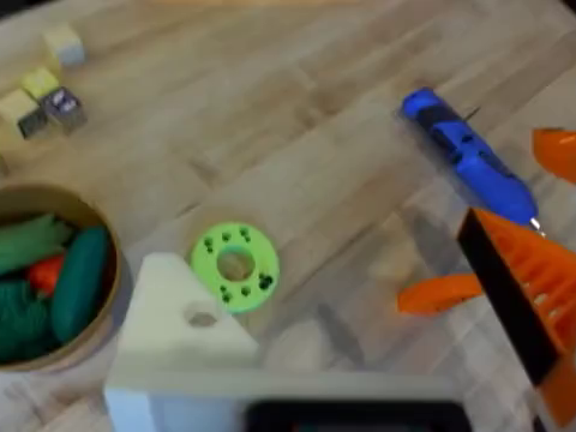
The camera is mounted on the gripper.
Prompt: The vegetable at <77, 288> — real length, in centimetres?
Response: 8.6

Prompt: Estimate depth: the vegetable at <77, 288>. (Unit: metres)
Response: 0.315

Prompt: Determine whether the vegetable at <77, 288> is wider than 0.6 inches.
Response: yes

